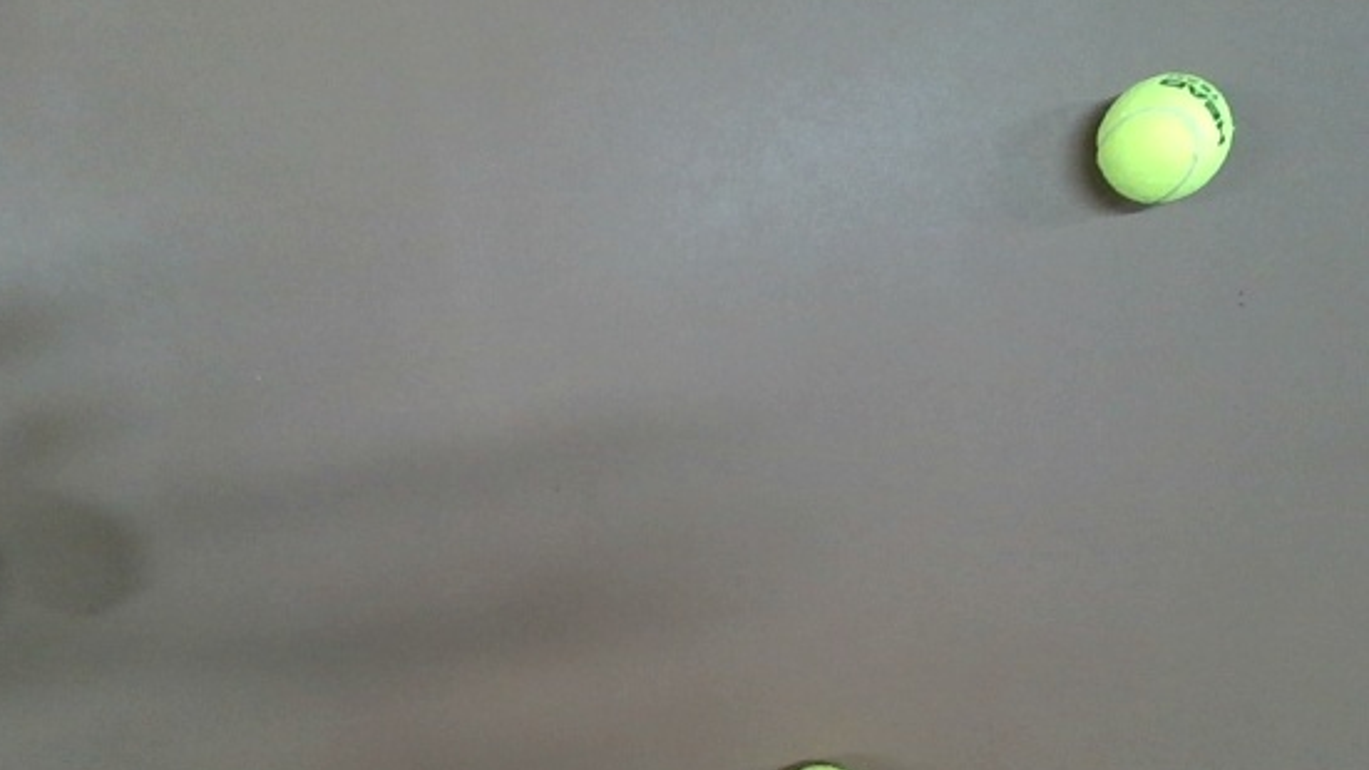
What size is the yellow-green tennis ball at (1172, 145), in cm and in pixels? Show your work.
True size ~ 6.6 cm
Endpoints: (1122, 95), (1208, 181)
Apparent size = sqrt((1208 - 1122)**2 + (181 - 95)**2) = 122 px
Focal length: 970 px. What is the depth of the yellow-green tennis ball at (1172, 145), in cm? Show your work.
Depth = focal length * true size / apparent size = 970 * 6.6 / 122 = 52.5 cm
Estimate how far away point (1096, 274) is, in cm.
57.9
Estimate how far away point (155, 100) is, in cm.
56.3
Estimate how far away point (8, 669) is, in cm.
64.9
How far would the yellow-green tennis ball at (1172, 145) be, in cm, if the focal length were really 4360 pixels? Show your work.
Depth = focal length * true size / apparent size = 4360 * 6.6 / 122 = 235.9 cm
